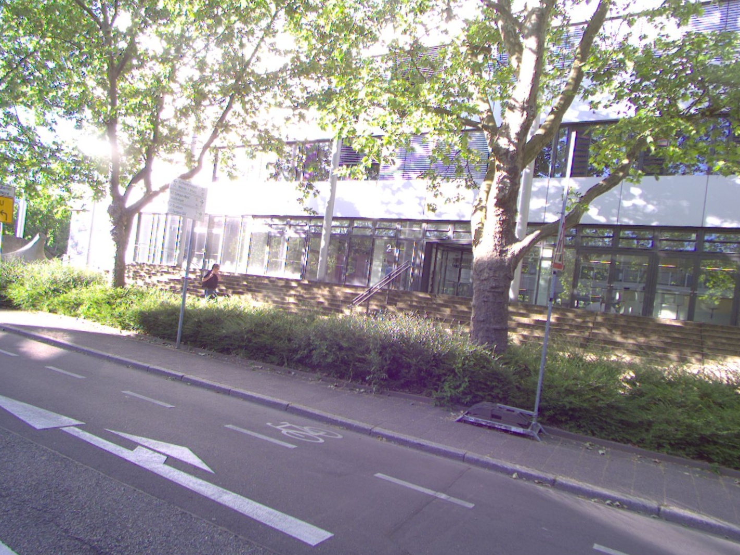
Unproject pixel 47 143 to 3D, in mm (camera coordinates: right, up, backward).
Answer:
(-13485, 5400, -20776)

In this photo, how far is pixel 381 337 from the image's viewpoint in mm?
9008

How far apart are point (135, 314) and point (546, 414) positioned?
9.44m

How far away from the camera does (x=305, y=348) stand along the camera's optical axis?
9.71 metres

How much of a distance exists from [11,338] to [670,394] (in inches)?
474

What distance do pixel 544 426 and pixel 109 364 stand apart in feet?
24.2

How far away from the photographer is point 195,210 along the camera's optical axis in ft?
36.3

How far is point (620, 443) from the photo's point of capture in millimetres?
7220

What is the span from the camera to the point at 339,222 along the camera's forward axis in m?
30.5

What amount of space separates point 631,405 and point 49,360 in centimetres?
924

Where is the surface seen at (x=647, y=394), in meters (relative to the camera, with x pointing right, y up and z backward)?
(4.23, -1.74, -8.12)

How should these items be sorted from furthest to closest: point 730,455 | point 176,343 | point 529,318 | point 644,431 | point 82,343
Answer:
point 529,318 → point 176,343 → point 82,343 → point 644,431 → point 730,455

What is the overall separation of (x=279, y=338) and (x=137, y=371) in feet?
9.28

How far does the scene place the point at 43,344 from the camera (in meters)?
10.1

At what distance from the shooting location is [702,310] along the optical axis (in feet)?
68.5

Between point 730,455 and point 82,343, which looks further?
point 82,343

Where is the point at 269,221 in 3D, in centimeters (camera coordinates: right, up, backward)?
(-537, 283, -2710)

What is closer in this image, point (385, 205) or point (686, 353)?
point (686, 353)

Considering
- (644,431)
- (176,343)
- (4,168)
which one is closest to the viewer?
(644,431)

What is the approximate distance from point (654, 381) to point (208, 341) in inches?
325

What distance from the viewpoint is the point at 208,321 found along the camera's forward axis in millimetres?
11396

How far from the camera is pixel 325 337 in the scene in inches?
383

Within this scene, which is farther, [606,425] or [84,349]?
[84,349]
